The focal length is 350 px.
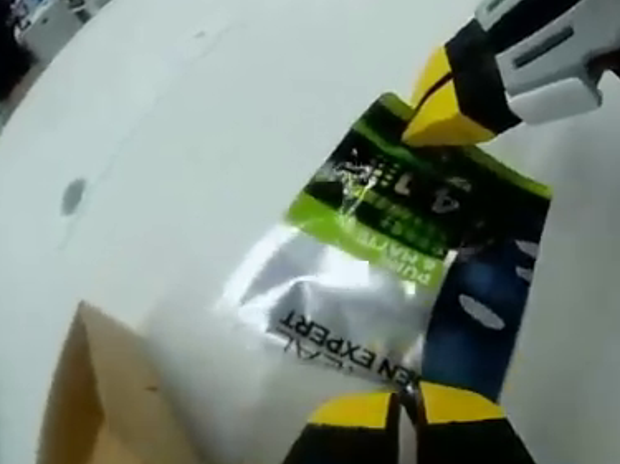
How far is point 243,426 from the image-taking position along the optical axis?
0.161 meters

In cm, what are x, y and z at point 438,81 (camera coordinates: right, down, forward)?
(5.5, -6.9, 14.0)

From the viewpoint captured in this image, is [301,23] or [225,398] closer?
[225,398]

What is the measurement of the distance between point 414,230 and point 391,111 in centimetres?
6.0

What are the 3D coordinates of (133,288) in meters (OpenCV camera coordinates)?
(-0.125, 0.037, 0.218)

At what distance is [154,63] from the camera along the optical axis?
1.116ft

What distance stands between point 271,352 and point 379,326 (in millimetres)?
57

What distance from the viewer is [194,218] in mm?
222

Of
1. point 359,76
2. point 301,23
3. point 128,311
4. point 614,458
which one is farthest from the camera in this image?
point 301,23

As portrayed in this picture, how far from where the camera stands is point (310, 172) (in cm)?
20.9

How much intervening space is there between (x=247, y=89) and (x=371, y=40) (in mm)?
106

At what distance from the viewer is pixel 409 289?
0.157 meters

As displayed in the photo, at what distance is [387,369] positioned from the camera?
14.9 cm

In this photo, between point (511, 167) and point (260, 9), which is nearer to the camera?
point (511, 167)

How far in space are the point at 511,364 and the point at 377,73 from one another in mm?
207

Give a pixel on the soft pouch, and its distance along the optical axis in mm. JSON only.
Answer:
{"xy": [400, 222], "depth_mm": 165}

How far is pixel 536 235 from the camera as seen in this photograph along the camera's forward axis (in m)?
0.152

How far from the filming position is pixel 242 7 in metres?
0.339
